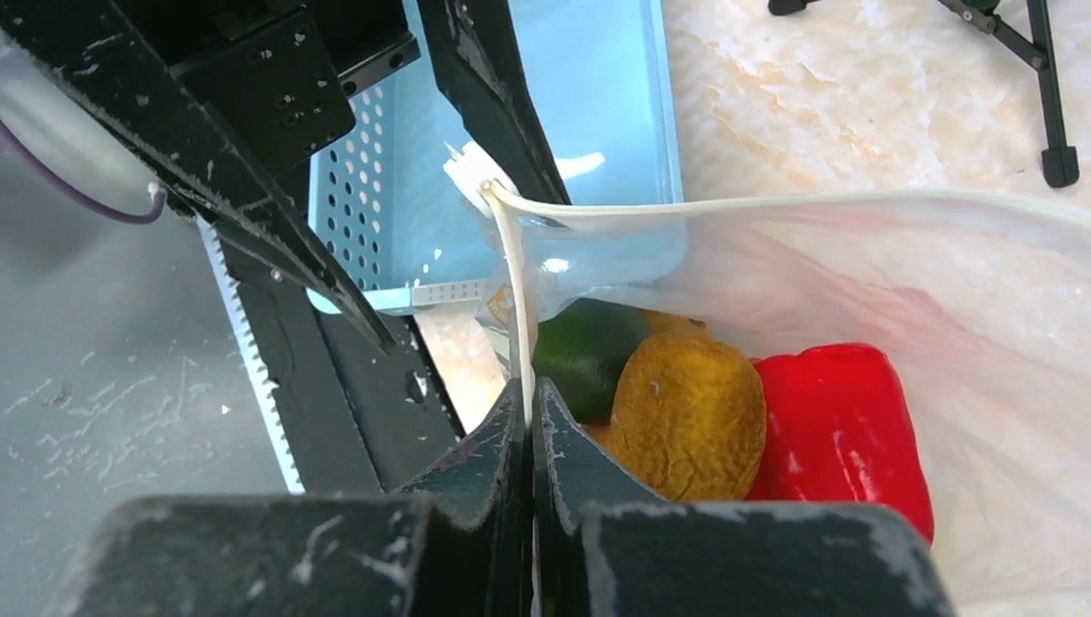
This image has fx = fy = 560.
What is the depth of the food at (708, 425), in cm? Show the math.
Actual span ~ 5.2 cm
Opposite edges: (618, 389), (762, 448)
Span in the image = sqrt((762 - 618)**2 + (448 - 389)**2) = 156 px
Distance = focal length * actual span / span in the image = 560 * 5.2 / 156 = 18.7 cm
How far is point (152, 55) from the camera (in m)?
0.119
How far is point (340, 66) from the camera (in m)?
0.185
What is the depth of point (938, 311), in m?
0.308
